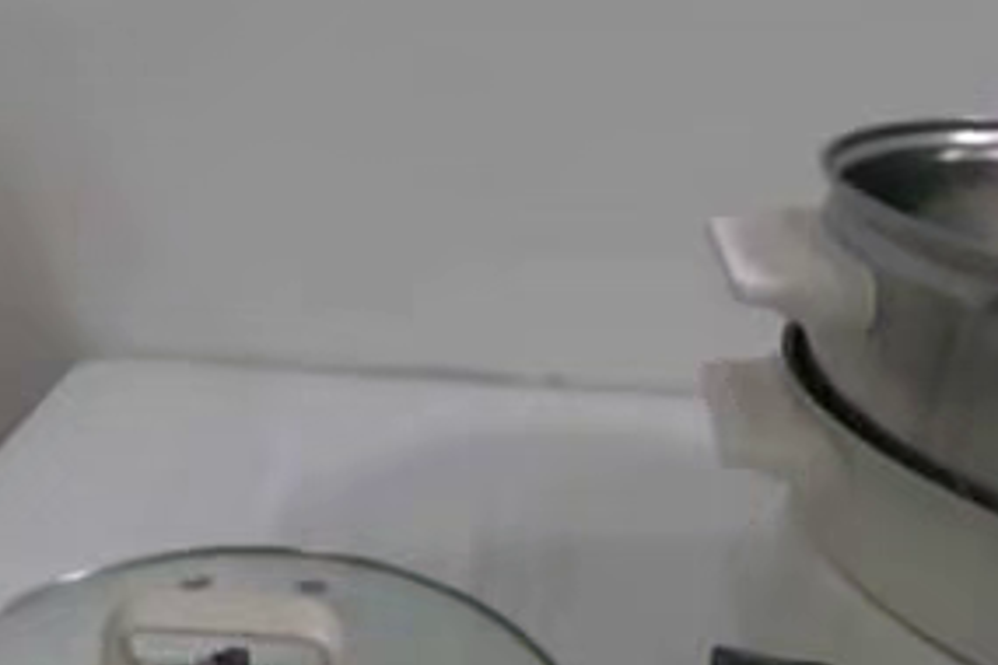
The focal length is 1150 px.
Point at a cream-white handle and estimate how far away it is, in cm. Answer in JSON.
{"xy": [789, 271], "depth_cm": 37.9}
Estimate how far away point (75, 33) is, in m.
0.695
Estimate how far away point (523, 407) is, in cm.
72.4
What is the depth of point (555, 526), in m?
0.598
